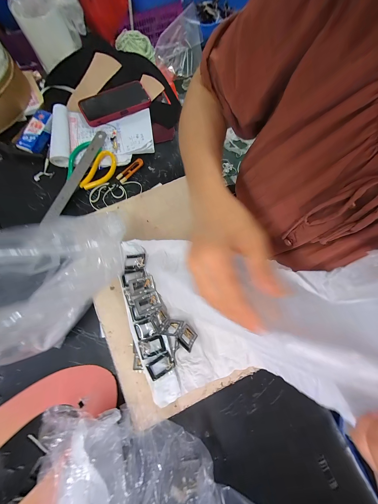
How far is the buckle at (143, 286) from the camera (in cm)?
32.0
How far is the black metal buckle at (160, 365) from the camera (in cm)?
29.8
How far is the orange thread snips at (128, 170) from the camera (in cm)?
42.2
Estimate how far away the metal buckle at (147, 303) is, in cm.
31.6
